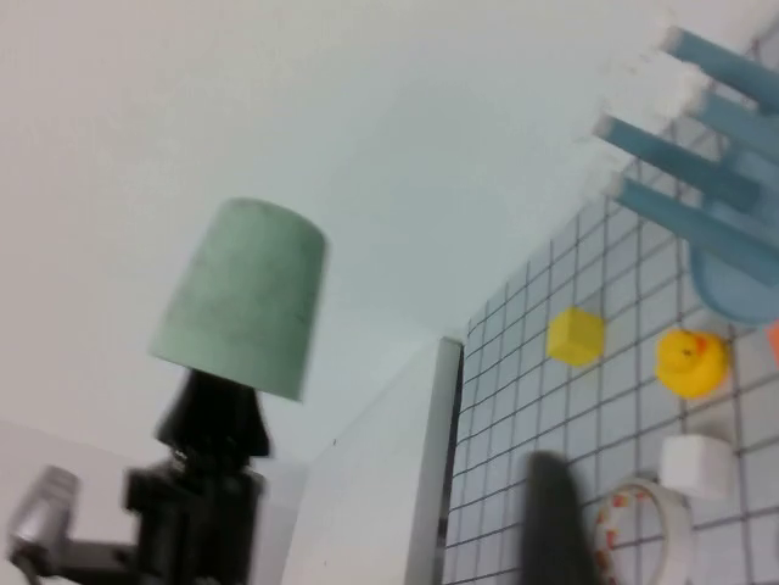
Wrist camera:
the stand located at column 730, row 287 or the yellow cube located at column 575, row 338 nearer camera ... The stand.
